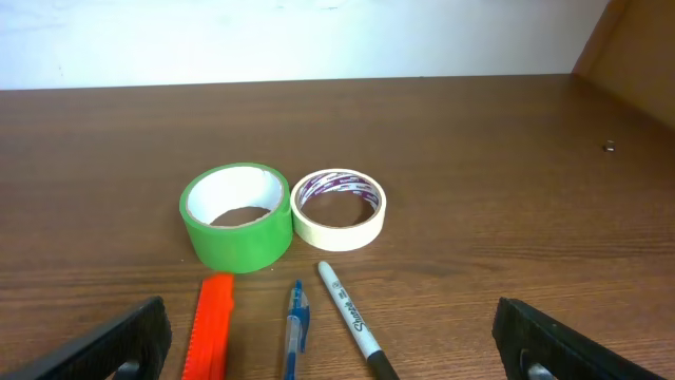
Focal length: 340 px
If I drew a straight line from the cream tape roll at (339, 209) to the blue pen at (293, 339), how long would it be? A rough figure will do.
14 cm
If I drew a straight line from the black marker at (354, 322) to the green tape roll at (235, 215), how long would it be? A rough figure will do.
16 cm
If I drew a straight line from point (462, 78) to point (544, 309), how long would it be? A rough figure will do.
47 cm
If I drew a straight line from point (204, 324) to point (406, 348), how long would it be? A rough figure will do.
14 cm
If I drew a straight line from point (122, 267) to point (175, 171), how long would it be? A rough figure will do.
13 cm
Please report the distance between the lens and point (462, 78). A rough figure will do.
62 cm
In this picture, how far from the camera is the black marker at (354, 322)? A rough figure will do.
24 cm
